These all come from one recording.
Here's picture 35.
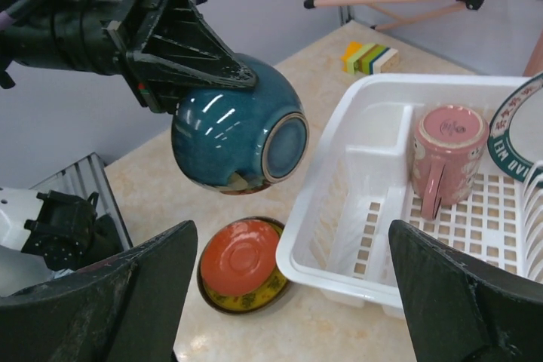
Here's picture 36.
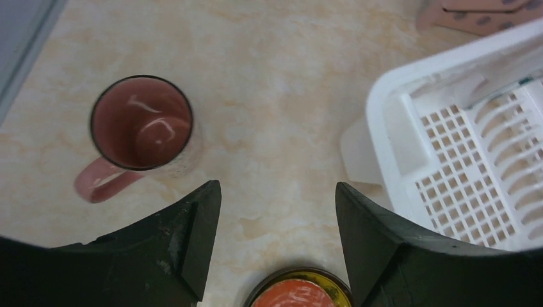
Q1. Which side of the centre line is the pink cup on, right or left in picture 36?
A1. Left.

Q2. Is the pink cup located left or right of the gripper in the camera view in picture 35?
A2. Right.

